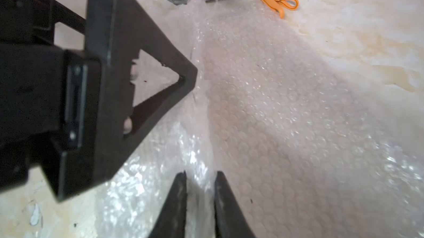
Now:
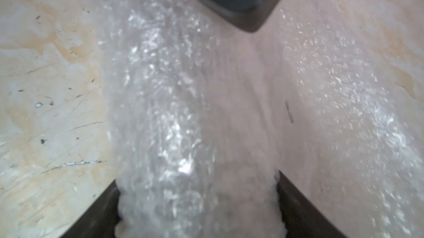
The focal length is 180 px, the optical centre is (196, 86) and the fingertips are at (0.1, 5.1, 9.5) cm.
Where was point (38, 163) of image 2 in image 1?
out of view
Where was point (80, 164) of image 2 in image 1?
out of view
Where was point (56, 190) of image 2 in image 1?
out of view
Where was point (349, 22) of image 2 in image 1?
[313, 41]
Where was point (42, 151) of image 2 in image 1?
[75, 233]
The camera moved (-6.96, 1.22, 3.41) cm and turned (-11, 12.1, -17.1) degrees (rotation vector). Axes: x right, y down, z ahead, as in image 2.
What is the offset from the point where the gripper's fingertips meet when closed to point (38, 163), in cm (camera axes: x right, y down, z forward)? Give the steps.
Match in image 1: out of view, so can't triangulate
Estimated depth ~ 11.1 cm
Right of the camera ~ -9.8 cm
Down from the camera ~ 4.4 cm
Offset = (right, down, depth) - fingertips = (-9.8, 4.4, 11.1) - (0.1, 5.1, 9.5) = (-9.9, -0.7, 1.6) cm
Between the fingers? no
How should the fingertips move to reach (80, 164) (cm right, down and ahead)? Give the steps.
Match in image 1: out of view, so can't triangulate
Estimated depth ~ 11.5 cm
Right of the camera ~ -7.4 cm
Down from the camera ~ 4.7 cm
Offset = (right, down, depth) - fingertips = (-7.4, 4.7, 11.5) - (0.1, 5.1, 9.5) = (-7.5, -0.4, 2.0) cm
Between the fingers? no
